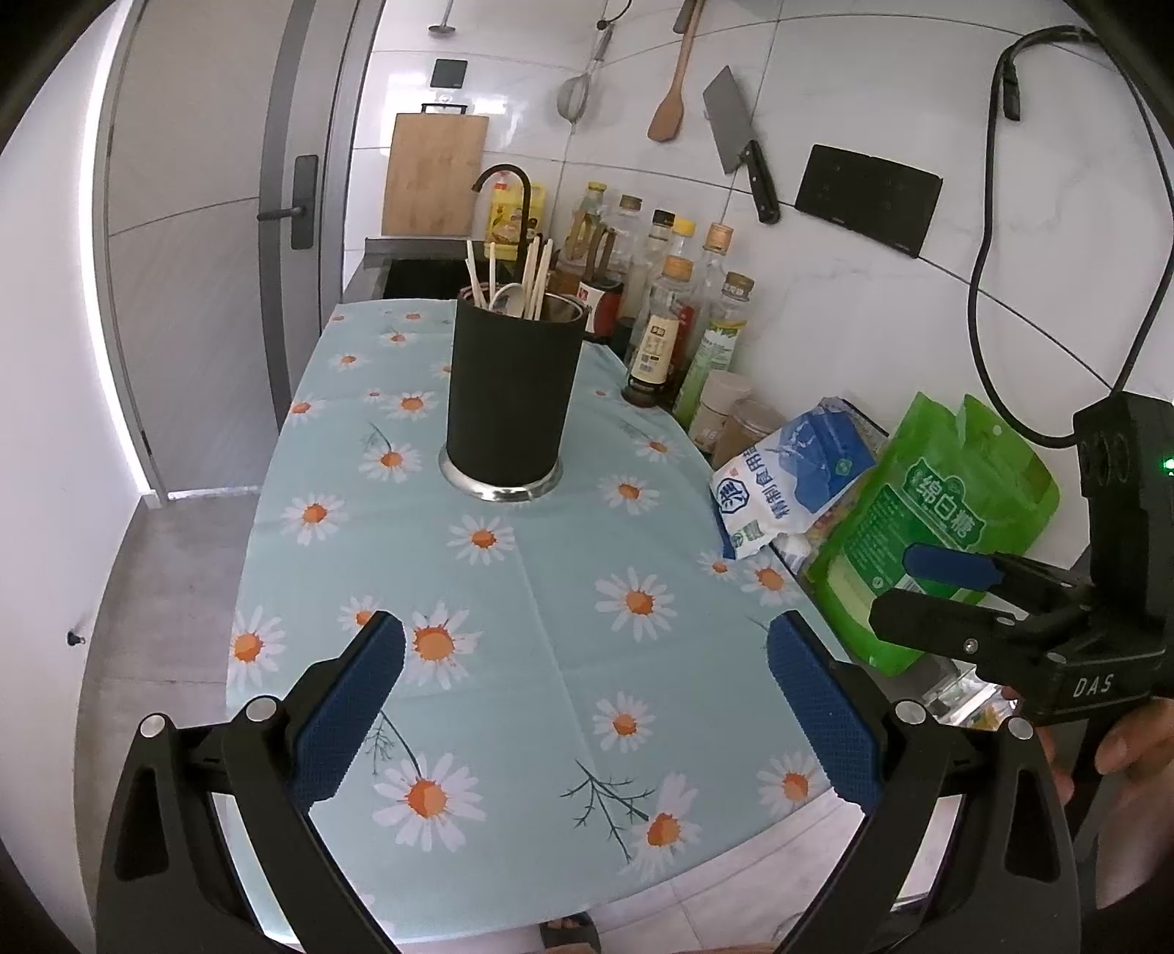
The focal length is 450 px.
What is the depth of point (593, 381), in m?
0.622
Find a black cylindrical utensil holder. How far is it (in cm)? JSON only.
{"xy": [511, 382], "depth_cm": 33.6}
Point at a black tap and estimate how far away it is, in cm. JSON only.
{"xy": [503, 166], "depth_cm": 86.4}
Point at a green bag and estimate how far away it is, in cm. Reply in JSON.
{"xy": [960, 481], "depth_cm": 26.3}
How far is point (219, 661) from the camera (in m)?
0.916
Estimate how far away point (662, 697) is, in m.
0.281
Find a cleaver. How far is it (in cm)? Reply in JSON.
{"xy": [727, 111], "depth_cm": 44.9}
